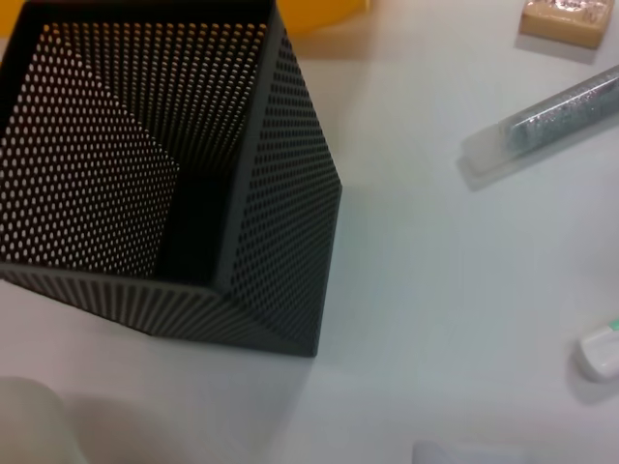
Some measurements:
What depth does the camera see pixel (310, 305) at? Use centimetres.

I'd say 20.6 cm.

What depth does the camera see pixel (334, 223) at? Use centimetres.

I'd say 23.3 cm.

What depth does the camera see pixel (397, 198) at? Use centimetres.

I'd say 24.0 cm.

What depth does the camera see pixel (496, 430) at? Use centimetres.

I'd say 20.4 cm.

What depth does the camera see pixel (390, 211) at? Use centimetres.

I'd say 23.9 cm.

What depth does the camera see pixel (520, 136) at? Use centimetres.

I'd say 22.8 cm.

